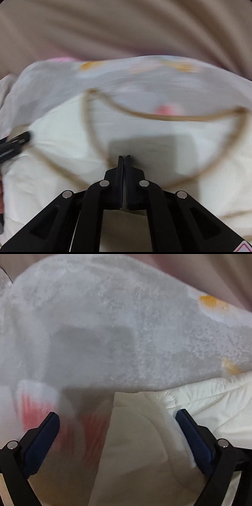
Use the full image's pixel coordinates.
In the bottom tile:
Is the pale fleece blanket at column 104, row 318 further away from the camera than the cream quilted garment at column 242, row 405? (yes/no)

yes

camera to the point at column 136, row 381 distance pls

0.138 meters

Find out if the point at column 49, row 342 is farther than 0.089 meters from the camera
(yes/no)

yes

Which one is deeper in the image, the point at column 19, row 420 or the point at column 156, row 477?

the point at column 19, row 420

Camera distance of the point at column 236, row 365?

0.142 meters

